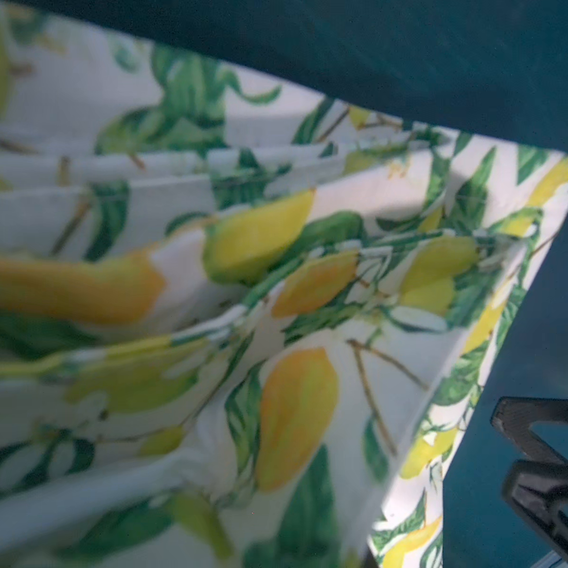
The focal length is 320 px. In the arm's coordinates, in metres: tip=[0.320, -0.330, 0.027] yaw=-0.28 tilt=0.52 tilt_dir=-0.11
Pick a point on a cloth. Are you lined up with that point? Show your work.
Cloth: at (190, 279)
Going straight down, the gripper lands at: (285, 457)
Gap right in the picture ≈ -0.022 m
Gap up in the picture ≈ 0.061 m
Picture right, in the arm's axes = (cos(yaw), sin(yaw)) = (cos(-0.28), sin(-0.28)) = (0.961, -0.276)
Picture up, in the arm's axes = (-sin(yaw), cos(yaw)) = (0.276, 0.961)
Move = gap right · picture right + gap up · picture up = -0.022 · (0.961, -0.276) + 0.061 · (0.276, 0.961) = (-0.004, 0.065) m
New position = tip + move = (0.320, -0.330) + (-0.004, 0.065) = (0.316, -0.265) m
Distance to move = √((-0.004)² + 0.065²) = 0.065 m
Lined up (within 0.02 m)? 0.065 ≥ 0.02, so no
